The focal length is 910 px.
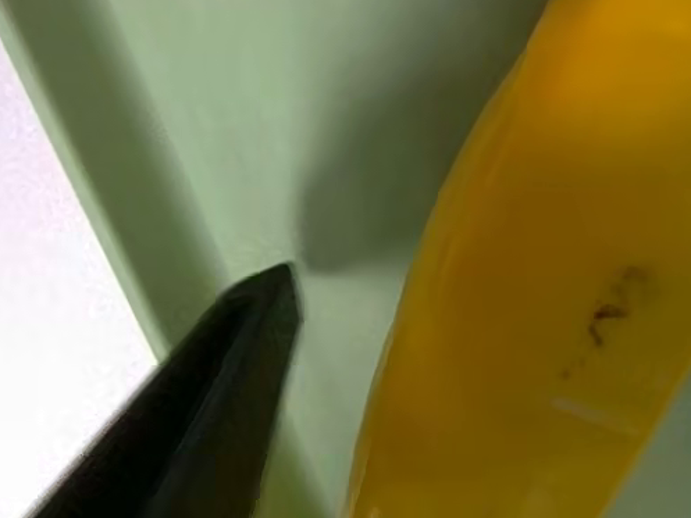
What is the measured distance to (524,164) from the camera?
0.278 ft

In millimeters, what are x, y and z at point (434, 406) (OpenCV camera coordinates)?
(9, 16, 95)

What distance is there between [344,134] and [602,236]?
0.150ft

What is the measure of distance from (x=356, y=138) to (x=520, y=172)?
0.039 meters

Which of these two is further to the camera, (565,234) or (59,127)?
(59,127)

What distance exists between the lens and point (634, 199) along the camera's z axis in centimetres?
8.2

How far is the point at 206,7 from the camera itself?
119 millimetres

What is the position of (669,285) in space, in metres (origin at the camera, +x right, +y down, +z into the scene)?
(0.032, 0.002, 0.085)

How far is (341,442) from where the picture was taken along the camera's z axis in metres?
0.139

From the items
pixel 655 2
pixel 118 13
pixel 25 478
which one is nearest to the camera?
pixel 655 2

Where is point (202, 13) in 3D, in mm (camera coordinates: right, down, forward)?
(-17, -30, 120)

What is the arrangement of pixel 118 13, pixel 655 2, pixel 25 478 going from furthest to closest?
pixel 25 478
pixel 118 13
pixel 655 2

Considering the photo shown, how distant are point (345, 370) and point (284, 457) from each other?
1.9 centimetres

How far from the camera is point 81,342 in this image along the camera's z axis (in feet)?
0.460

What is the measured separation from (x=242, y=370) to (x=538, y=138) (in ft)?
0.130

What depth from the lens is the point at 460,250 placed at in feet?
0.294

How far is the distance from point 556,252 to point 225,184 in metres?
0.056

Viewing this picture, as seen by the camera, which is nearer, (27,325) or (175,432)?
(175,432)

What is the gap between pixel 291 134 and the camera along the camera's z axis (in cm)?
12.2

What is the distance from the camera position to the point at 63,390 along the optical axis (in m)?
0.145

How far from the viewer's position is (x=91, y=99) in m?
0.125

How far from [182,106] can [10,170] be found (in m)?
0.025
